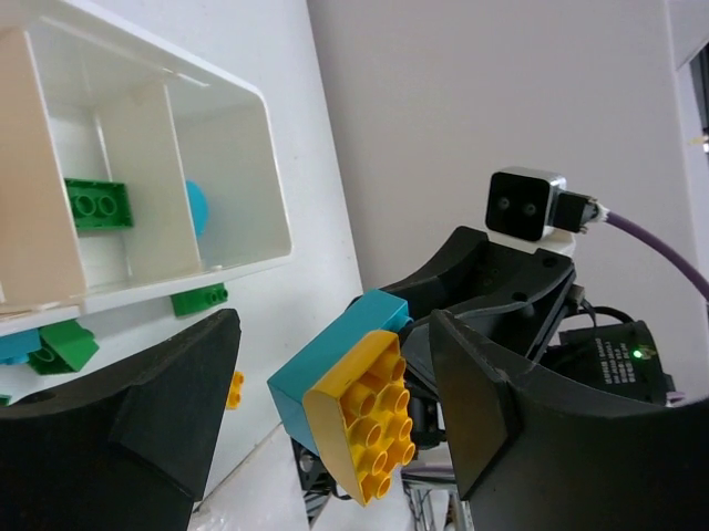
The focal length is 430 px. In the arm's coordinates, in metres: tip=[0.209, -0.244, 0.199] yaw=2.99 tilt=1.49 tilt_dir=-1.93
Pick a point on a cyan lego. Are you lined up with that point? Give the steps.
Cyan lego: at (378, 310)
Where the gripper would land, going straight down: (18, 368)
Gap right in the image ≈ 0.032 m
Gap up in the image ≈ 0.014 m
Image right, in the arm's axes = (cos(yaw), sin(yaw)) = (cos(2.99), sin(2.99)) = (-0.989, 0.151)
Image up, in the arm's axes = (-sin(yaw), cos(yaw)) = (-0.151, -0.989)
Move = gap right · image right + gap up · image up = 0.032 · (-0.989, 0.151) + 0.014 · (-0.151, -0.989) = (-0.034, -0.009) m
Goal = tip + move = (0.209, -0.244) + (-0.034, -0.009) = (0.175, -0.253) m
Length of the move = √((-0.034)² + (-0.009)²) = 0.035 m
Lined up (within 0.02 m)? 0.035 ≥ 0.02, so no
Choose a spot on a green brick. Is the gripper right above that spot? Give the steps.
Green brick: at (201, 299)
Where the gripper would land, going straight down: (18, 368)
Gap right in the image ≈ 0.124 m
Gap up in the image ≈ 0.087 m
Image right, in the arm's axes = (cos(yaw), sin(yaw)) = (cos(2.99), sin(2.99)) = (-0.989, 0.151)
Image up, in the arm's axes = (-sin(yaw), cos(yaw)) = (-0.151, -0.989)
Move = gap right · image right + gap up · image up = 0.124 · (-0.989, 0.151) + 0.087 · (-0.151, -0.989) = (-0.136, -0.067) m
Goal = tip + move = (0.209, -0.244) + (-0.136, -0.067) = (0.073, -0.311) m
Length of the move = √((-0.136)² + (-0.067)²) = 0.152 m
Lined up (within 0.02 m)? 0.152 ≥ 0.02, so no
